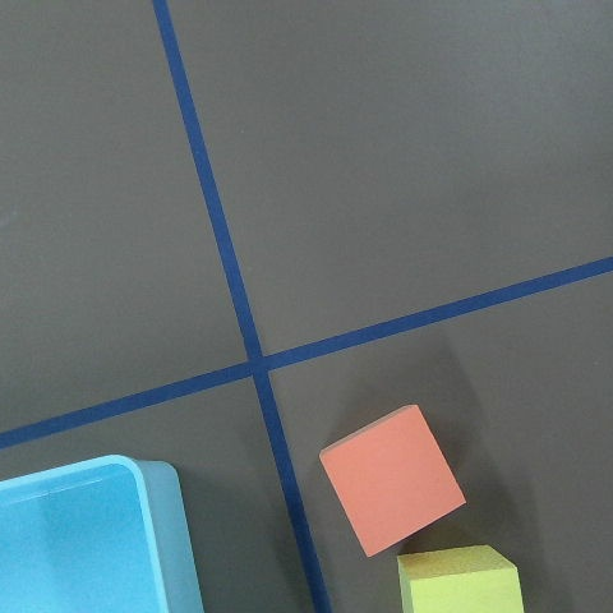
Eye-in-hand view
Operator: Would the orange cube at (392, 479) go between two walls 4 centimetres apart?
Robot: Nope.
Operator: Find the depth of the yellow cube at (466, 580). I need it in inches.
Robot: 12.7 inches.
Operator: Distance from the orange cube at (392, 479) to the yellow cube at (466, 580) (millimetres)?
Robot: 67 millimetres.
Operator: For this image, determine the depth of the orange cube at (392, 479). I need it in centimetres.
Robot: 33.0 centimetres.
